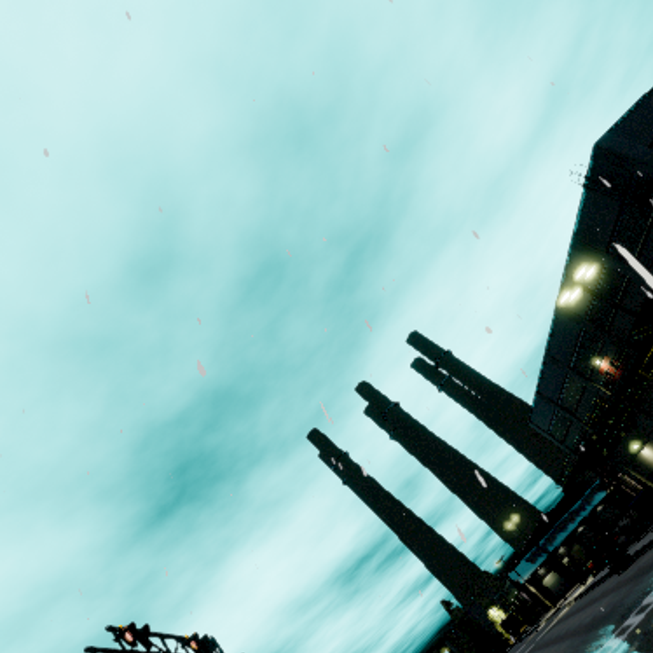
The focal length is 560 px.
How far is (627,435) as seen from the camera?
37.0 meters

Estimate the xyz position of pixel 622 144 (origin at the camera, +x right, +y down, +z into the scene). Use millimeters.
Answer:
(15617, -9522, 33822)

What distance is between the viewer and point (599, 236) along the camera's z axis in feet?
129

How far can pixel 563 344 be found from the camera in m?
51.1

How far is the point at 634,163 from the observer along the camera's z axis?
33308 millimetres

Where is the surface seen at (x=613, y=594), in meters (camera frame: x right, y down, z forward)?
(16.26, 15.74, 33.08)

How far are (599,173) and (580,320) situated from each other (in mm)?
14209

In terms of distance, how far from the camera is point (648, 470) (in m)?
38.1

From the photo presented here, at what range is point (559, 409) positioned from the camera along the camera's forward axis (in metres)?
59.4

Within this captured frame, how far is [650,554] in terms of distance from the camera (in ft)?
112

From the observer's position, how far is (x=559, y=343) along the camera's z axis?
5131cm

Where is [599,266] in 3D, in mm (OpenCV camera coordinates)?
(18002, -3645, 41098)

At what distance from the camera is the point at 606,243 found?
39.2 m

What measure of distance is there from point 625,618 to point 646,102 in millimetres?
27791
